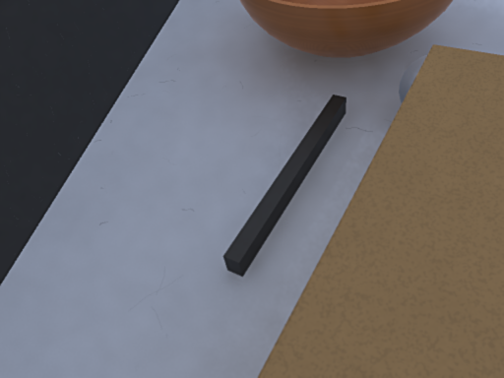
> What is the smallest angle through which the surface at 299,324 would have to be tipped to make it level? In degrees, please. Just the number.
0
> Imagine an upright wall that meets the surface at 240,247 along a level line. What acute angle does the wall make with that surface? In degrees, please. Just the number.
89
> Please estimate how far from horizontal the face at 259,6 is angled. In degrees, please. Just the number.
84
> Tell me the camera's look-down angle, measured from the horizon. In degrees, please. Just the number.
48
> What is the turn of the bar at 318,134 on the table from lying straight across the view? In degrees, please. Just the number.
60
